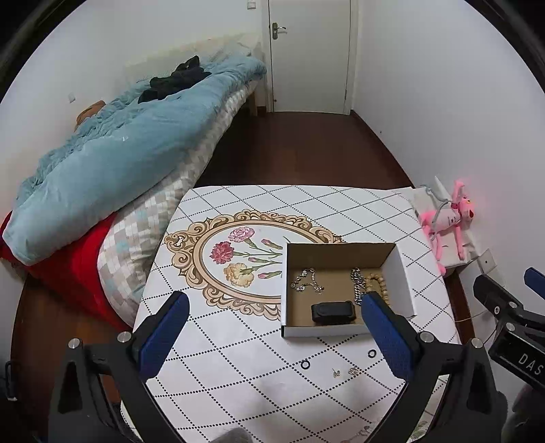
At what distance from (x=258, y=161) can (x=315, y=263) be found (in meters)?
1.162

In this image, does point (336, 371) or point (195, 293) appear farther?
point (195, 293)

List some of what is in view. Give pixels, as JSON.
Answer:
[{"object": "beige bead bracelet", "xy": [376, 282]}]

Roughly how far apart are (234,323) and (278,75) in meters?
2.196

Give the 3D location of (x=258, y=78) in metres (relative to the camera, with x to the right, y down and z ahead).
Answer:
(-0.136, -1.310, 1.448)

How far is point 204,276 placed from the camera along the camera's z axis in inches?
13.25

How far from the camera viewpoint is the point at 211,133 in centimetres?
71.5

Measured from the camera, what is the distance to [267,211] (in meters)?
0.429

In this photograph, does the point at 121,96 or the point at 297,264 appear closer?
the point at 297,264

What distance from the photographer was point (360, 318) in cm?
27.9

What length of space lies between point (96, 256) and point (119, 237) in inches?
2.69

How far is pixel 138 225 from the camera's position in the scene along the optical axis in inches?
15.40

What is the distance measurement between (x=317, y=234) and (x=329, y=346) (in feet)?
0.664

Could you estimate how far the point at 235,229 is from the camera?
1.316ft

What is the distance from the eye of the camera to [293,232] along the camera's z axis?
39.2 cm

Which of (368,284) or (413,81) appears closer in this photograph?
(368,284)

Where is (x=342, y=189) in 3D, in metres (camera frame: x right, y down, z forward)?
(0.161, -0.099, 0.467)

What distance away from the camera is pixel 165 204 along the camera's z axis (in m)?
0.461
